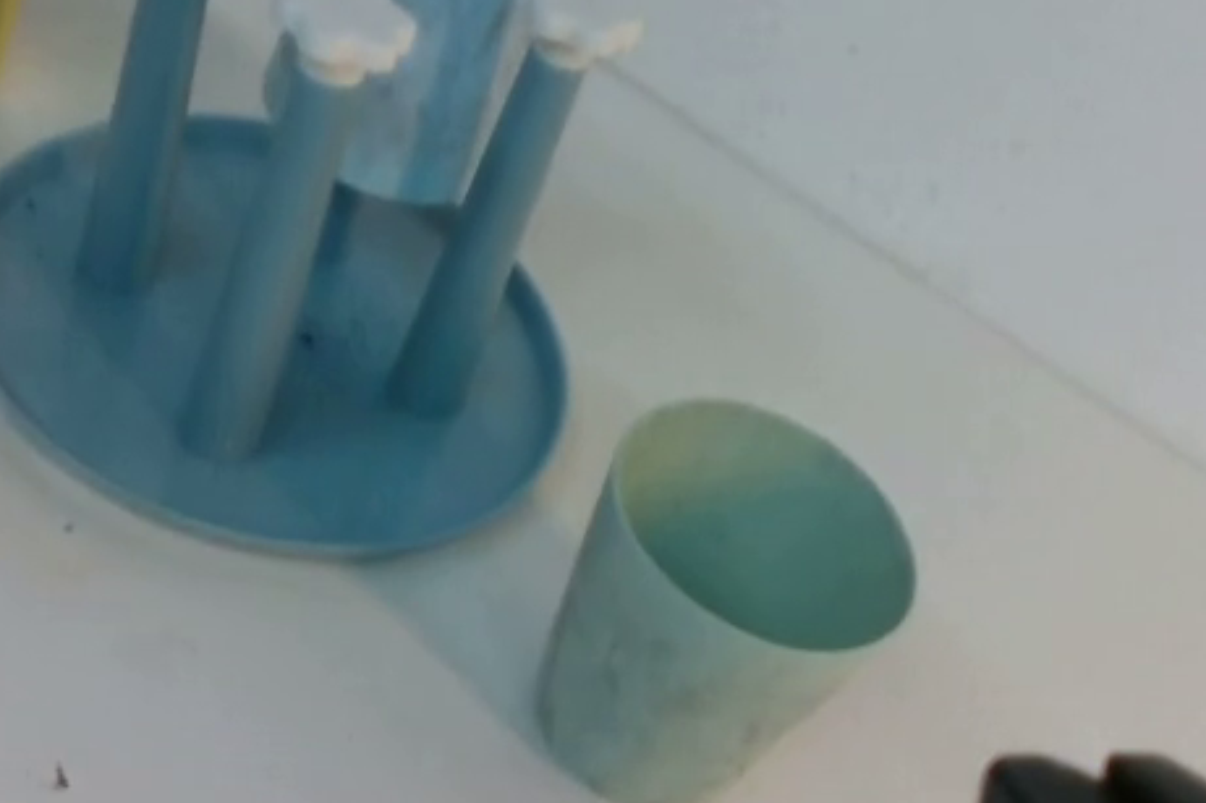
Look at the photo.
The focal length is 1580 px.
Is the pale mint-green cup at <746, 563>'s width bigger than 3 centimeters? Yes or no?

yes

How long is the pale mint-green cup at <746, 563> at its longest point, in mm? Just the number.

104

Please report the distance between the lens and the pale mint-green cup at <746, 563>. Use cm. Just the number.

41.6

